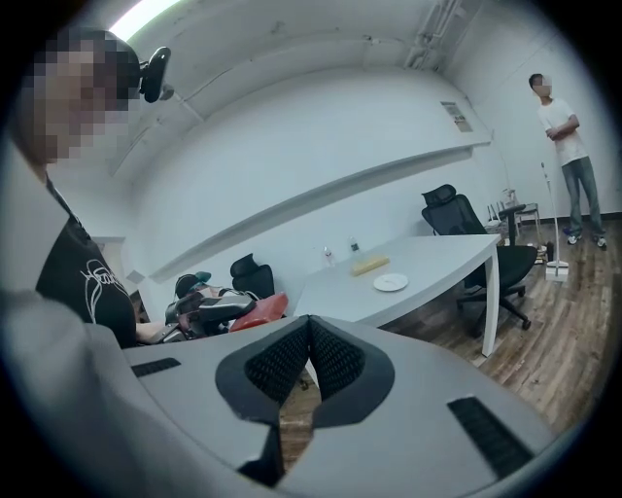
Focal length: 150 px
Input: Where in the image do you see a plate, and how far from the camera (in m)?
Output: 391,283, 0.53 m
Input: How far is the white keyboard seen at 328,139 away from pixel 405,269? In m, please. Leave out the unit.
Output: no white keyboard visible
